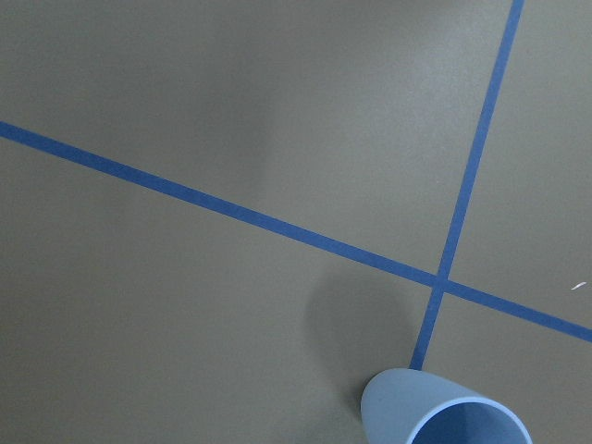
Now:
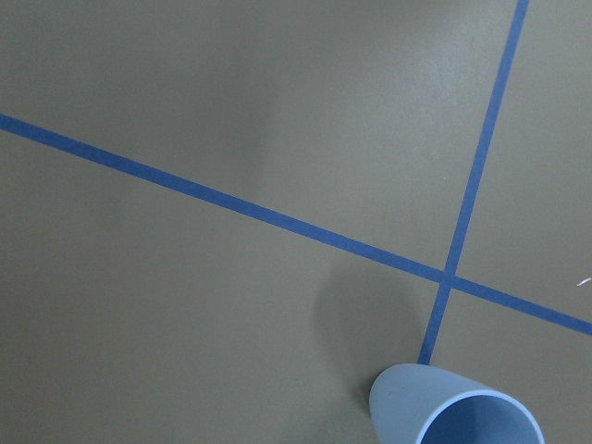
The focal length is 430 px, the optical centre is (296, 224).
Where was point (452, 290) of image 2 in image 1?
[445, 295]
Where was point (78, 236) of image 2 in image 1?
[68, 240]
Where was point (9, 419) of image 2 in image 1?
out of view
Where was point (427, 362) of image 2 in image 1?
[420, 366]
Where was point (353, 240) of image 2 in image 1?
[345, 244]
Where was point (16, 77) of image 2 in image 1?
[5, 81]
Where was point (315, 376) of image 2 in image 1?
[307, 381]
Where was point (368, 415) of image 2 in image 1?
[360, 421]
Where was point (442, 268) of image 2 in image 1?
[435, 272]
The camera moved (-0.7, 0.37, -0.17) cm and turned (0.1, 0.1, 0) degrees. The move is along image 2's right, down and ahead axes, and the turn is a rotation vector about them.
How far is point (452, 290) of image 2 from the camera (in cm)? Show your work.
Same point in image 1: (445, 295)
Lens distortion: small
Corrected for the turn = (445, 295) rotated by (-0.1, -0.1, 0) degrees = (444, 296)
Disparity in x = 444 - 452 = -8 px, too small to triangulate
Depth ~ 33.9 cm
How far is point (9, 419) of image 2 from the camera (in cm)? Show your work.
Same point in image 1: out of view, so can't triangulate
Depth ~ 28.2 cm
